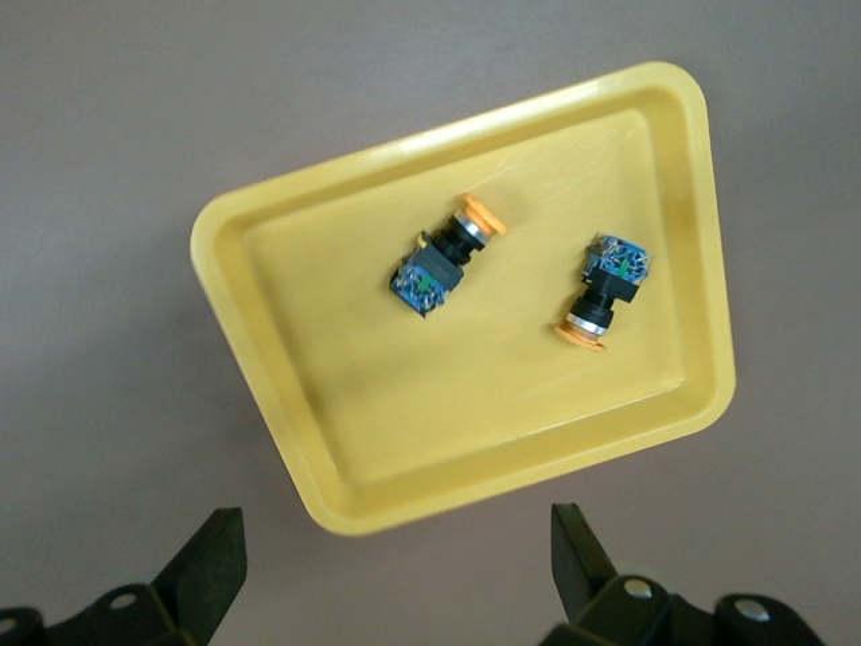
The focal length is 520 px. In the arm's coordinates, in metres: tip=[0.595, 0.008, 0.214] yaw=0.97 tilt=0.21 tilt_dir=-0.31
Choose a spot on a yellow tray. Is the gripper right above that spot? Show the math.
Yellow tray: at (405, 416)
Where the gripper would land: (396, 314)
Gap right in the picture: about 0.004 m
Gap up in the picture: about -0.082 m
Picture right, in the arm's axes = (cos(yaw), sin(yaw)) = (cos(0.97), sin(0.97)) = (0.565, 0.825)
Picture up, in the arm's axes = (-sin(yaw), cos(yaw)) = (-0.825, 0.565)
Move = gap right * picture right + gap up * picture up = 0.004 * (0.565, 0.825) + (-0.082) * (-0.825, 0.565) = (0.070, -0.043) m
Target = tip + move = (0.595, 0.008) + (0.070, -0.043) = (0.665, -0.035) m
Length of the move = sqrt(0.070^2 + (-0.043)^2) = 0.082 m
Lined up (within 0.02 m)? 0.082 >= 0.02, so no
